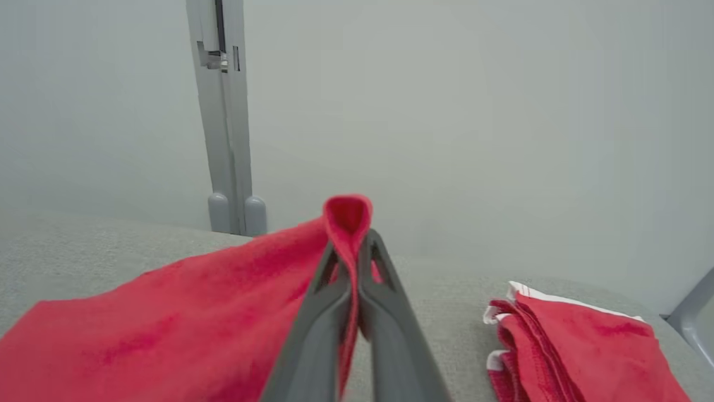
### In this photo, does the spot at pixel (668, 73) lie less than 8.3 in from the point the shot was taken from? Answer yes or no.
No

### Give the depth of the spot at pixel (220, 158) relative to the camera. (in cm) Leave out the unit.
61.3

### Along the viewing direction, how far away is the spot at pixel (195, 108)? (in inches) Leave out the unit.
22.3

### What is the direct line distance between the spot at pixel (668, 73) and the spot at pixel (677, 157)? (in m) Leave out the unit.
0.150

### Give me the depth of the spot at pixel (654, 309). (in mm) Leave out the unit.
753

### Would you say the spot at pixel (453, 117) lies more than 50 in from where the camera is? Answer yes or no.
No

